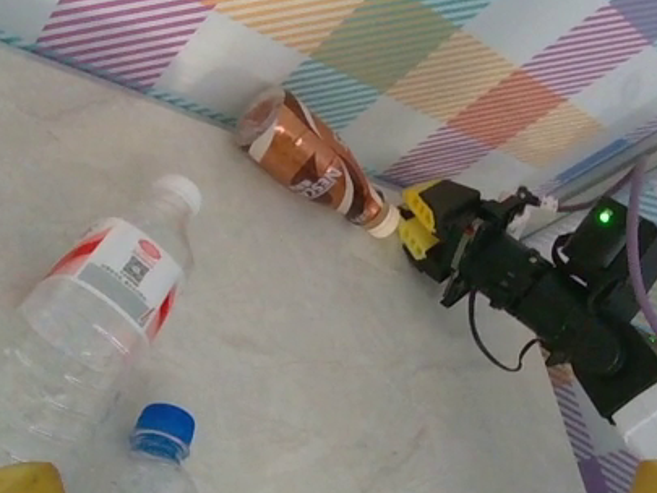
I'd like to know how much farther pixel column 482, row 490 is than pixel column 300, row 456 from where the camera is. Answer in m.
0.110 metres
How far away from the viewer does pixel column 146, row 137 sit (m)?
0.455 metres
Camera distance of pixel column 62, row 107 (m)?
0.418 metres
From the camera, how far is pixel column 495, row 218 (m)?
0.534 metres
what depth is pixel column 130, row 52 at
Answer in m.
0.464 metres
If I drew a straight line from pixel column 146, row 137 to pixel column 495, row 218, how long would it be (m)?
0.286 metres
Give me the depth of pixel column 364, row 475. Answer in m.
0.450 metres
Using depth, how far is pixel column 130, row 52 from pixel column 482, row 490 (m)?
0.446 metres
